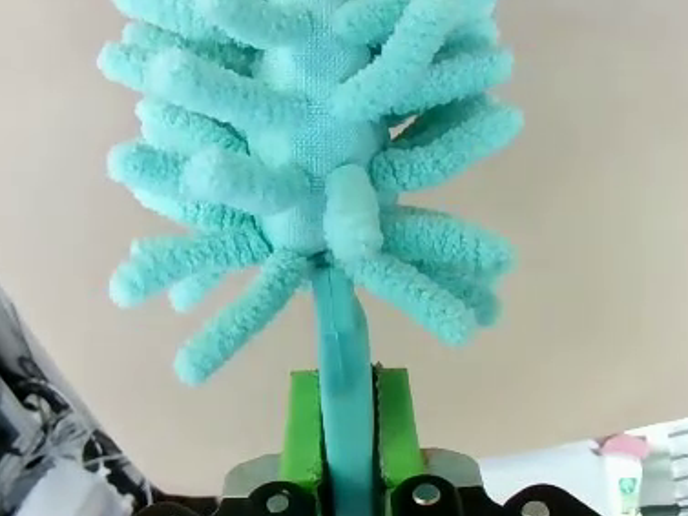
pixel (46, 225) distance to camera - 12.2 in.
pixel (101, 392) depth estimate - 14.5 in.
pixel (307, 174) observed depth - 4.3 in.
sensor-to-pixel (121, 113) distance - 10.6 in.
